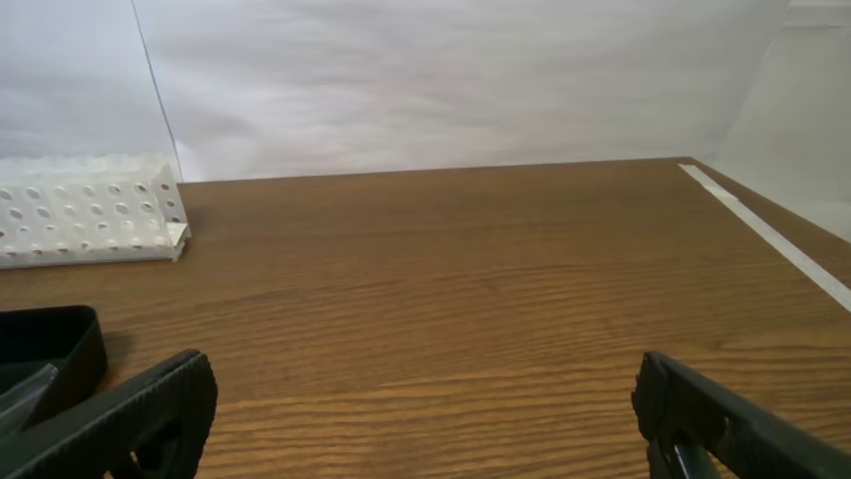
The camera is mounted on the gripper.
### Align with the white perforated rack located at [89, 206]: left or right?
Left

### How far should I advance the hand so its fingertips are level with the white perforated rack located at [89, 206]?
About 0.265 metres

